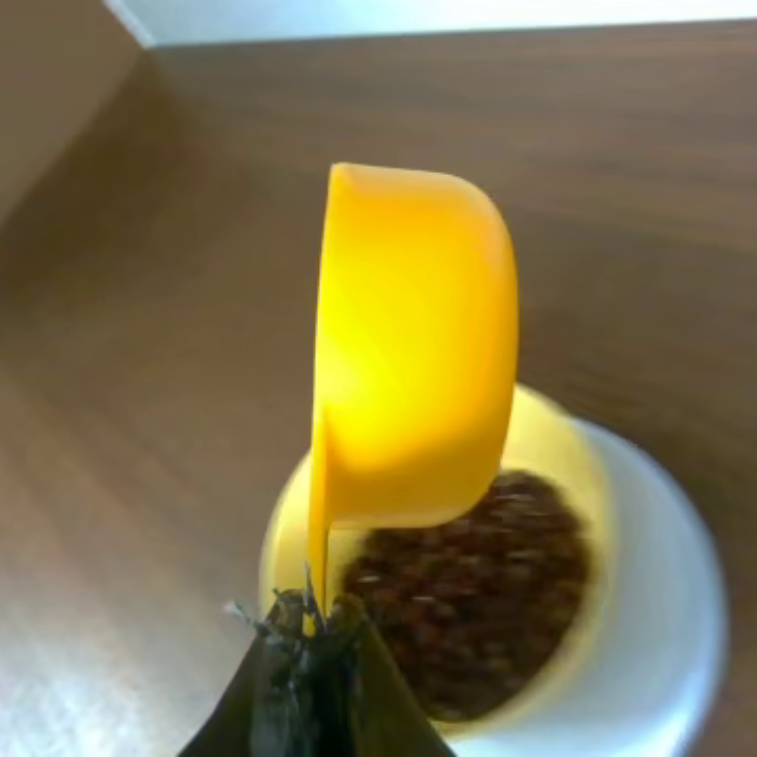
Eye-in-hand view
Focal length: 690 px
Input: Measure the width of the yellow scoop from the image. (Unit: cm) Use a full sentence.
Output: In reality, the yellow scoop is 3.2 centimetres wide.
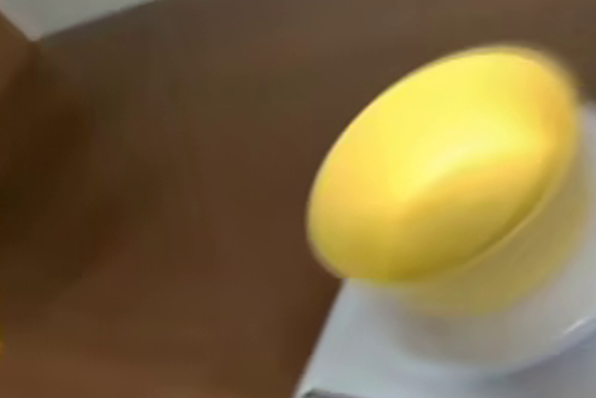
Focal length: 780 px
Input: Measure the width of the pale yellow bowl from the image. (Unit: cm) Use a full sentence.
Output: In reality, the pale yellow bowl is 11.6 centimetres wide.
